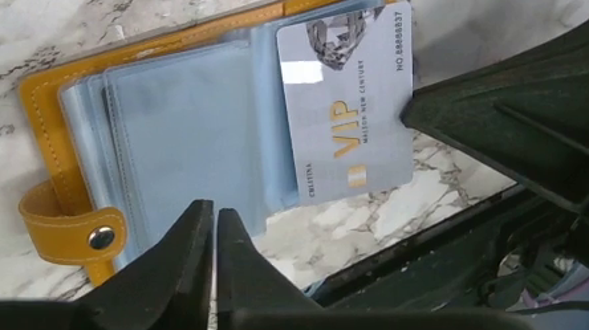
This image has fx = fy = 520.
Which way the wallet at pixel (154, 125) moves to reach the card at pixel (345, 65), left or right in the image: right.
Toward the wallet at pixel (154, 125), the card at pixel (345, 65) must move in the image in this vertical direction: down.
